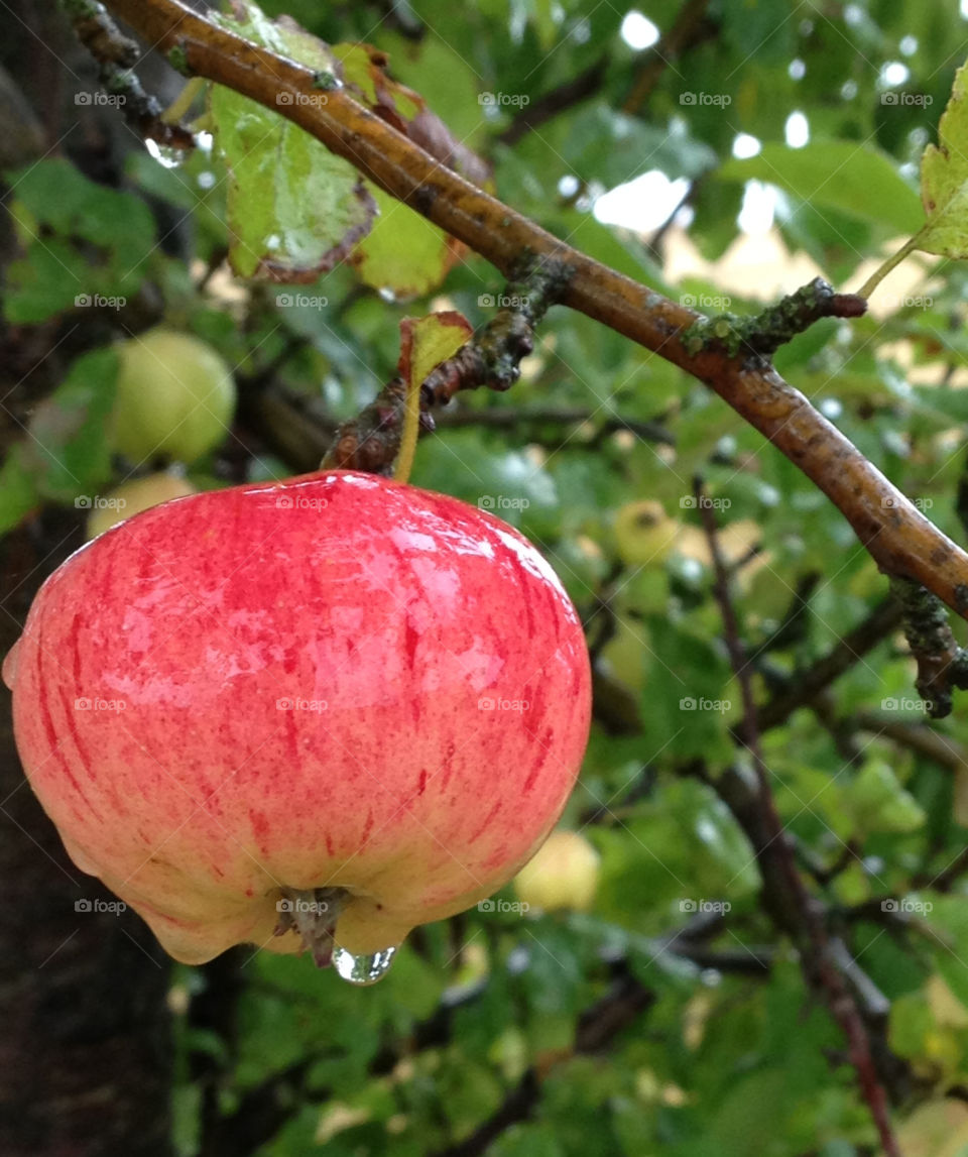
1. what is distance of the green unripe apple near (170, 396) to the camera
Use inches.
Roughly 28.6 in
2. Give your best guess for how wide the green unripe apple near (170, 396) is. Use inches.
Roughly 2.0 in
